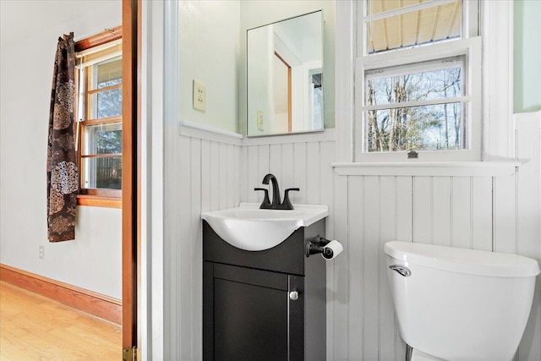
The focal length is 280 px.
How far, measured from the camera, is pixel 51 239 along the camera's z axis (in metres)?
2.01

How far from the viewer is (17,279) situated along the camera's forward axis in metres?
2.46

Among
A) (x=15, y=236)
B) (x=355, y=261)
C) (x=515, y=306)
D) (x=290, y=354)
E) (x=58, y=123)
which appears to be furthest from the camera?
(x=15, y=236)

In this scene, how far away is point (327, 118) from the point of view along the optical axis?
135 centimetres

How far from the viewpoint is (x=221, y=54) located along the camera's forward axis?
140cm

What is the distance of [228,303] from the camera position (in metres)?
1.17

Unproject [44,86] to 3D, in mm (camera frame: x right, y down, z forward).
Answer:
(-1814, -753, 2271)

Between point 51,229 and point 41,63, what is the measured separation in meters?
1.37

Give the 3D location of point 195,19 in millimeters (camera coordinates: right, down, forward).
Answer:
(-324, -695, 1225)

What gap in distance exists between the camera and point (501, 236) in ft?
3.44

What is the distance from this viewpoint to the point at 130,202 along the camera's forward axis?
1.15 meters

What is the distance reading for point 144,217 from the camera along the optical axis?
42.8 inches

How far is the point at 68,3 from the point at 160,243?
1.98 meters

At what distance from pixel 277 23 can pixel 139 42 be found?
69 centimetres

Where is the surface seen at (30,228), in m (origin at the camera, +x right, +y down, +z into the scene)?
(-2.03, 0.41, 2.38)

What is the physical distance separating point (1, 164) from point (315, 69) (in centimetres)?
305

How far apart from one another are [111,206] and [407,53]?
1.96 meters

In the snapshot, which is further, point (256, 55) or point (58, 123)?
point (58, 123)

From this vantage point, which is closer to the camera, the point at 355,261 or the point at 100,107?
the point at 355,261

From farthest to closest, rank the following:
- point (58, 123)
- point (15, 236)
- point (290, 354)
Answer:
point (15, 236)
point (58, 123)
point (290, 354)

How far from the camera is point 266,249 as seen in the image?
1.08 m

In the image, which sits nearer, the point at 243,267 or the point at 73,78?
the point at 243,267

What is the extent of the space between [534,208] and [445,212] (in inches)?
10.7
